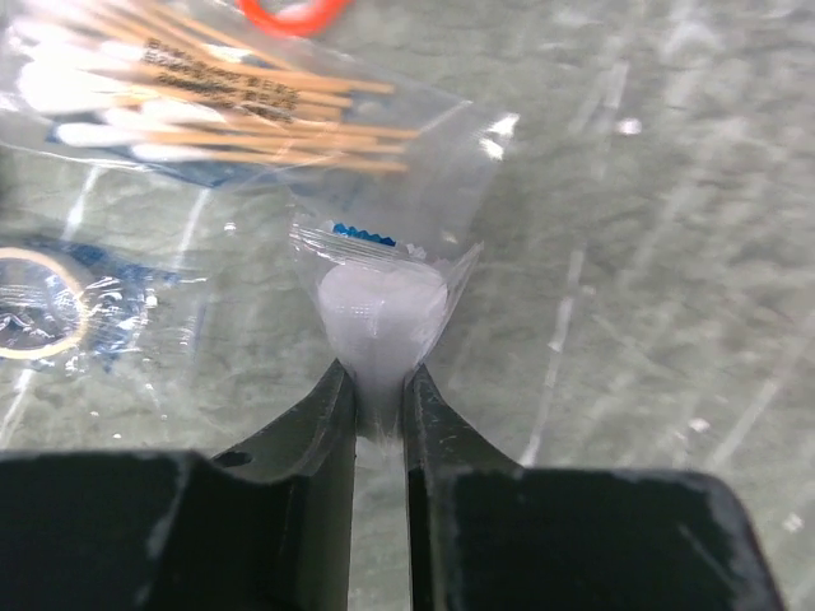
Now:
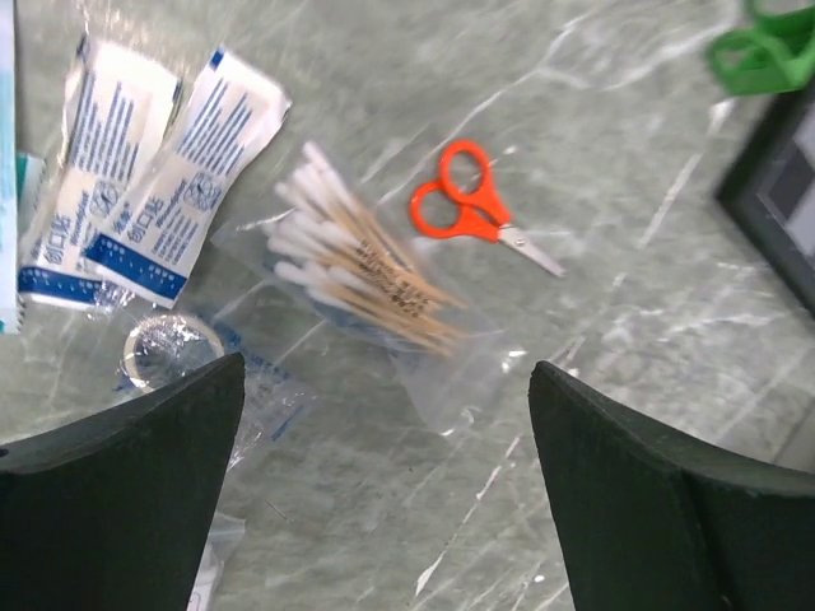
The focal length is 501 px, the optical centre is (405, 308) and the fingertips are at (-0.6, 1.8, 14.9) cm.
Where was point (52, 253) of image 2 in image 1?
out of view
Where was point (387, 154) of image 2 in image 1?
out of view
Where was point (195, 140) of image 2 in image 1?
out of view
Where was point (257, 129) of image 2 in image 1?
out of view
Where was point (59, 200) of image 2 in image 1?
out of view
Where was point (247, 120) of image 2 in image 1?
out of view
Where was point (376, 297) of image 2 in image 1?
[237, 124]
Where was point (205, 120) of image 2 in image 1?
out of view
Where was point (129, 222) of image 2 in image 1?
out of view
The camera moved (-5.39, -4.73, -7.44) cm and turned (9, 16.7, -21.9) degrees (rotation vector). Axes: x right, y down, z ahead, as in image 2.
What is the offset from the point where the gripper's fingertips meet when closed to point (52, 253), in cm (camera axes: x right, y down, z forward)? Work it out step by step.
In image 1: out of view, so can't triangulate
Depth by eye ~ 15.8 cm
Right of the camera ~ -11.3 cm
Down from the camera ~ -1.8 cm
Offset = (right, down, depth) - fingertips = (-11.3, -1.8, 15.8) - (-0.6, 1.8, 14.9) = (-10.7, -3.6, 0.9) cm
Would closing now pinch that exact spot? no
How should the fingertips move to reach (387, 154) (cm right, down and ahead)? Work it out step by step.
In image 1: out of view, so can't triangulate
Depth by eye ~ 20.0 cm
Right of the camera = (x - centre x) * depth / focal length = (387 - 405) * 20.0 / 501 = -0.7 cm
Down from the camera = (y - centre y) * depth / focal length = (154 - 308) * 20.0 / 501 = -6.1 cm
Offset = (right, down, depth) - fingertips = (-0.7, -6.1, 20.0) - (-0.6, 1.8, 14.9) = (-0.1, -7.9, 5.1) cm
Would closing now pinch that exact spot? no
